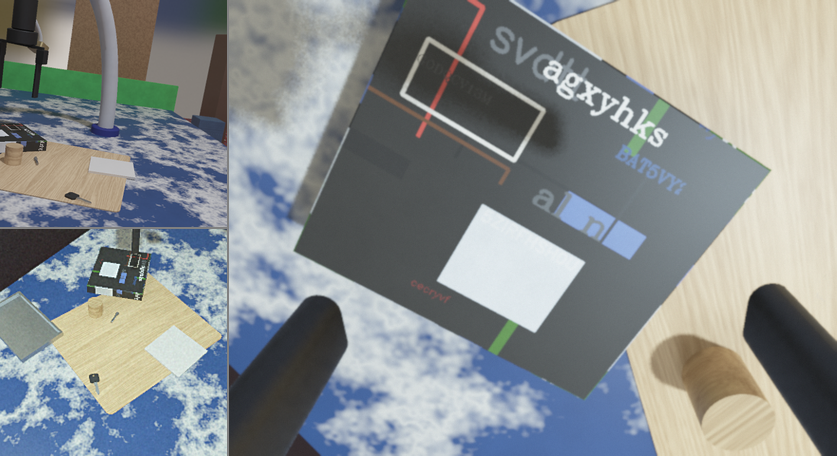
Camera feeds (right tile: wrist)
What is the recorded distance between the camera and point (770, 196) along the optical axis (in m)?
0.232

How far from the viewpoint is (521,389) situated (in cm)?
28.1

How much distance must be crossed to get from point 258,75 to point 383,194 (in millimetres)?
84

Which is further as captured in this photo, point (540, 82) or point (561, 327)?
point (561, 327)

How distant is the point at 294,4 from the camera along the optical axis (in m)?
0.209

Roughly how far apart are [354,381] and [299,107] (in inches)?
6.28

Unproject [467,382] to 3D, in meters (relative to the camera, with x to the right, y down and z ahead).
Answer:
(-0.039, 0.091, 0.281)

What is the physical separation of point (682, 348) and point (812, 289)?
7.5 centimetres

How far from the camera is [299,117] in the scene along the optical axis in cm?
22.7

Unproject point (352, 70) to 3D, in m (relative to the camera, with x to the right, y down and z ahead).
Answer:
(-0.083, -0.072, 0.219)

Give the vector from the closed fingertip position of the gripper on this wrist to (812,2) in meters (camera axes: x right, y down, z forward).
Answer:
(0.116, -0.118, 0.086)

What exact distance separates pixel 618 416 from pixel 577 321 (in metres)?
0.093

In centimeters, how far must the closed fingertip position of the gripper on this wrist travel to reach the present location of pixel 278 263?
19.9

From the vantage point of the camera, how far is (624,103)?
0.633 feet

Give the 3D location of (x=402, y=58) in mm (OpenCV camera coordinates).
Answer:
(-52, -68, 189)

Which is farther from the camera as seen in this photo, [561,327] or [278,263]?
[278,263]

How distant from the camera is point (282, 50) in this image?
0.216 metres

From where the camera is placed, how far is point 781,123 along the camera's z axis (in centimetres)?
21.9

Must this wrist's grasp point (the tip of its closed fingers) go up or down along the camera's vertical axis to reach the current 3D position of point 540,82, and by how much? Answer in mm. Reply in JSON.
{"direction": "up", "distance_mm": 81}

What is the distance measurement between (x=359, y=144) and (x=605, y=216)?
0.363 feet

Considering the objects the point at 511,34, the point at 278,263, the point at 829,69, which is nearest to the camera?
the point at 511,34

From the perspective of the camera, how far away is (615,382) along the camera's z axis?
278 mm

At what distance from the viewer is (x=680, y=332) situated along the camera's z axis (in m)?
0.262

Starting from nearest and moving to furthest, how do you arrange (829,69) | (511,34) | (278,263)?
(511,34)
(829,69)
(278,263)

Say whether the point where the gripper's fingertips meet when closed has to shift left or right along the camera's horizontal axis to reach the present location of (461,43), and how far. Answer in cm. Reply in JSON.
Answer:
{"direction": "left", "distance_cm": 3.1}
